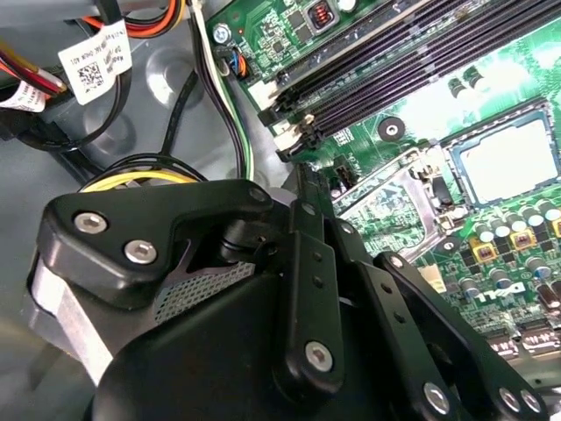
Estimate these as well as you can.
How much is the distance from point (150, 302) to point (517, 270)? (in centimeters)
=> 19.9 centimeters
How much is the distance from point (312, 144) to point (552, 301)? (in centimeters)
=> 15.8 centimeters
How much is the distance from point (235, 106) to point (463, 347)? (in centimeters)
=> 13.2 centimeters
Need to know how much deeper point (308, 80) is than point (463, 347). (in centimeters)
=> 5.4 centimeters
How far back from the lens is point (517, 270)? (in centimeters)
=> 19.1 centimeters
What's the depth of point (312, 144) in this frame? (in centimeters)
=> 15.2 centimeters
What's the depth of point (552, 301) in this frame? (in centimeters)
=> 18.5 centimeters
